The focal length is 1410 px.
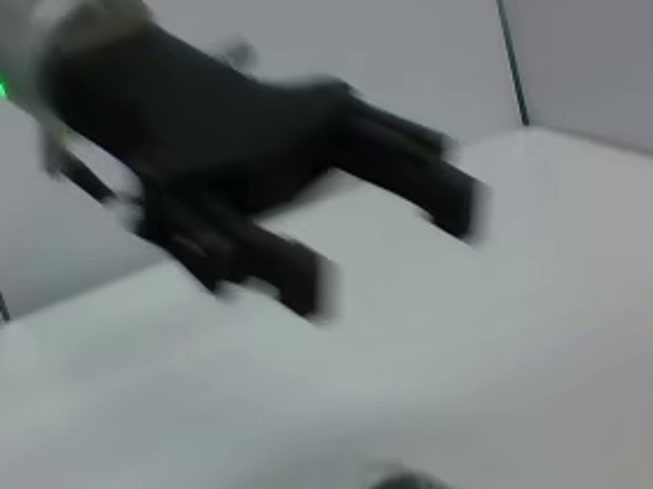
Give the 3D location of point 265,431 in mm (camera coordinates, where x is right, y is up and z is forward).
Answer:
(-30, -92, 695)

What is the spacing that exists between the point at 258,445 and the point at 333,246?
25.7 cm

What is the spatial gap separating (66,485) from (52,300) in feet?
0.953

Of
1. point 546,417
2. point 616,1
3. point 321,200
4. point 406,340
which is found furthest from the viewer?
point 321,200

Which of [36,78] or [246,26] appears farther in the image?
[246,26]

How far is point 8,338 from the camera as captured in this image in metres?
0.908

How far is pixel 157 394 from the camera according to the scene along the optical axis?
0.769 metres

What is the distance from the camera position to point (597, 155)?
954 millimetres

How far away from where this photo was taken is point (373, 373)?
728 millimetres

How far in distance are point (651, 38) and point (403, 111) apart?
0.208 m

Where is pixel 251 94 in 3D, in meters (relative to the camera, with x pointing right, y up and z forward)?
(-0.026, 0.052, 0.489)

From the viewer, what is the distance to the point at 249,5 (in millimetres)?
964

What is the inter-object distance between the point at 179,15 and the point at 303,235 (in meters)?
0.170

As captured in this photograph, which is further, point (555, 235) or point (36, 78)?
point (555, 235)

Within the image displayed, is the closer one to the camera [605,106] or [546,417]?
[546,417]

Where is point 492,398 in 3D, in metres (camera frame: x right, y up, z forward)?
(0.077, -0.072, 0.670)

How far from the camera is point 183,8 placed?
3.109 ft

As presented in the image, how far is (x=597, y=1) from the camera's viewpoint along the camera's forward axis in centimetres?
91.6

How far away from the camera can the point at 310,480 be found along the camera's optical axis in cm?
63.9

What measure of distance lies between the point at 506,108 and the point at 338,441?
0.450 meters

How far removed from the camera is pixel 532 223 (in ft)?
2.851

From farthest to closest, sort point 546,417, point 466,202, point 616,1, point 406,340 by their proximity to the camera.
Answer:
point 616,1, point 406,340, point 546,417, point 466,202

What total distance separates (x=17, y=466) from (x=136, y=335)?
152 millimetres
